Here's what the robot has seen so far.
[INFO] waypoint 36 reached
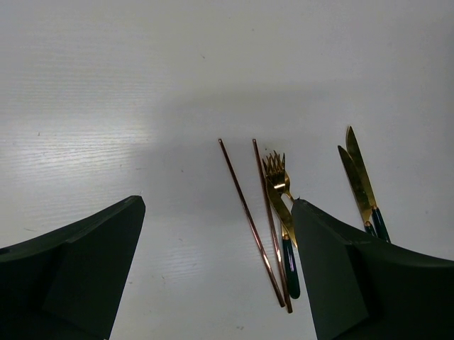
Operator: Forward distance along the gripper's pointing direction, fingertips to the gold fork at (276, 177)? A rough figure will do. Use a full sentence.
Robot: The forward distance from the fingertips along the gripper's axis to the gold fork at (276, 177) is 0.12 metres.
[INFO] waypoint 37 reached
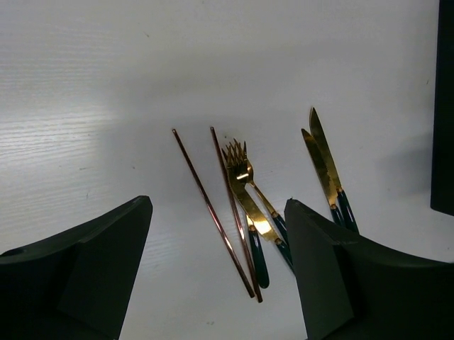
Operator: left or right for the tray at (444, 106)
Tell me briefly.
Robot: The tray at (444, 106) lies to the gripper's right.
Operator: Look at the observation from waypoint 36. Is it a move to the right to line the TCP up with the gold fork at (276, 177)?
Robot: yes
